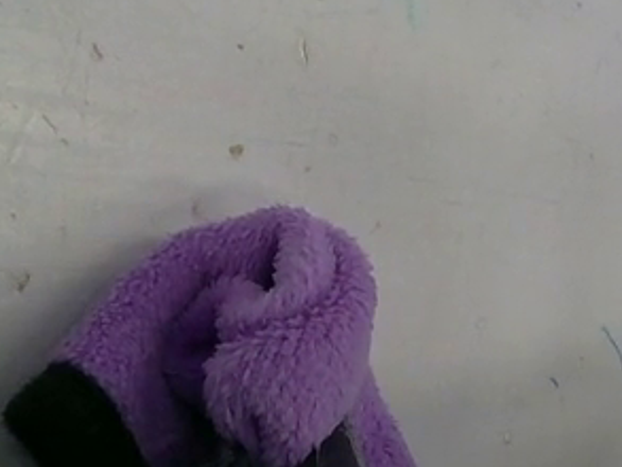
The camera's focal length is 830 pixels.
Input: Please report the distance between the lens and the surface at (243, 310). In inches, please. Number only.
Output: 4.8
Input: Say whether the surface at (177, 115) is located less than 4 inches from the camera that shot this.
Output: No.
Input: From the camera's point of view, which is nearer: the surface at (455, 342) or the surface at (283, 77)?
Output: surface at (283, 77)
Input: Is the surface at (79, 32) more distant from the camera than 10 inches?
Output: No.
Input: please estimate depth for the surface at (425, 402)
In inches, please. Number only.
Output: 8.0
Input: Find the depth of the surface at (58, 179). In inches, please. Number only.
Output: 5.2
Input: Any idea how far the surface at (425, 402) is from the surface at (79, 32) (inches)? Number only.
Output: 4.7
